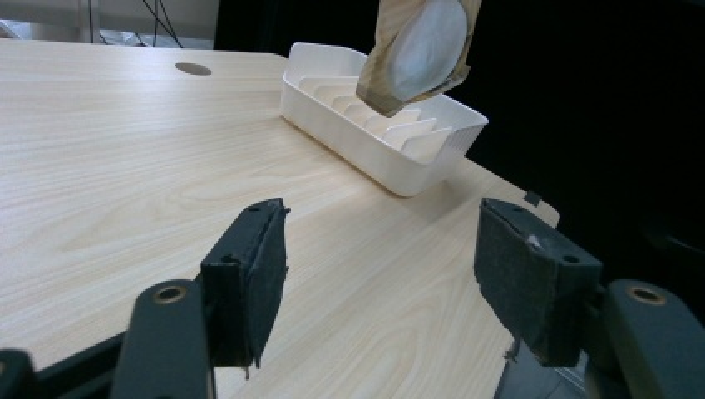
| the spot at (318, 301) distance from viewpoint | 24 centimetres |
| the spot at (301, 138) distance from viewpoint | 44 centimetres |
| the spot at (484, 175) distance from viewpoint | 54 centimetres |
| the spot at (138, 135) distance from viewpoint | 34 centimetres |
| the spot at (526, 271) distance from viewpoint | 8 centimetres |
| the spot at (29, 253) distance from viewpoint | 20 centimetres |
